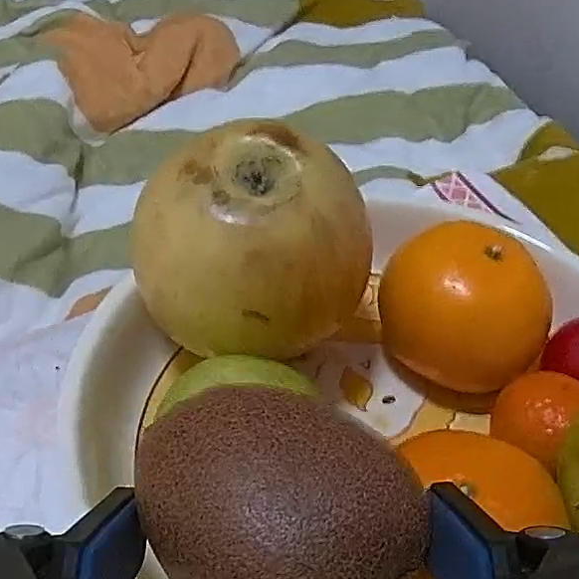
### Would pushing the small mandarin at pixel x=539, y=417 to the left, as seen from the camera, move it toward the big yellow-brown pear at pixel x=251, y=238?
yes

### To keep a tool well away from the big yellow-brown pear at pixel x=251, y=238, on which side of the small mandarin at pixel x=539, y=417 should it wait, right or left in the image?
right

